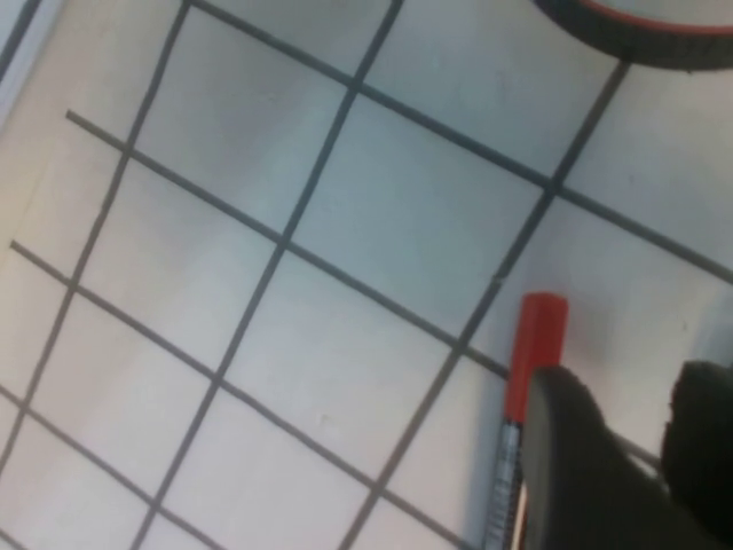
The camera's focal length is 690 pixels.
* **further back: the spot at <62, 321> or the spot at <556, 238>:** the spot at <62, 321>
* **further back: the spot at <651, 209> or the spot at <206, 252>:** the spot at <206, 252>
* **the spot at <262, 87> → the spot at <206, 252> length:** 4.6 centimetres
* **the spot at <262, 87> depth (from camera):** 17.4 centimetres
